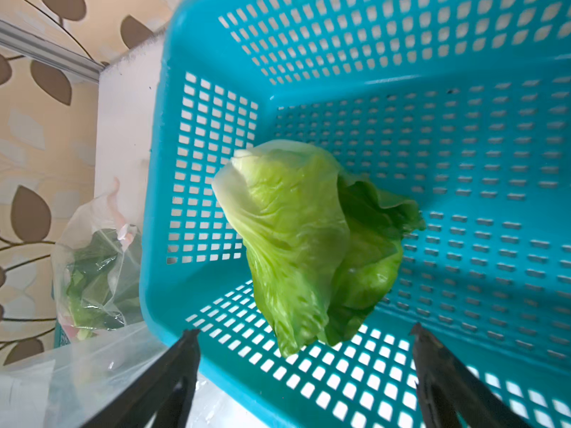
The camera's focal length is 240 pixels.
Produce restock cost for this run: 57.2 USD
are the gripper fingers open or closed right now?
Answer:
The gripper fingers are open, with a wide gap between them.
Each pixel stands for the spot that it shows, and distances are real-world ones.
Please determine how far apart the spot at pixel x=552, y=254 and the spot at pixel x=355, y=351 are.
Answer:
5.6 in
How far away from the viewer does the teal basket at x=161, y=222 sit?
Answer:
8.9 in
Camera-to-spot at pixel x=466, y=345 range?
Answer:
6.4 in
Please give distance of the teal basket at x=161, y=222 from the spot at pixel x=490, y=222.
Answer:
10.5 in
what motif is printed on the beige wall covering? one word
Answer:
Leaves
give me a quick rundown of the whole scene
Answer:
A teal plastic basket with slotted sides holds a piece of green leafy vegetable that looks like lettuce. To the left there's a clear plastic bag with some greens in it, next to a beige patterned wall. Two dark gripper fingertips show at the bottom of the frame.
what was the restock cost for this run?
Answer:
57.2 USD
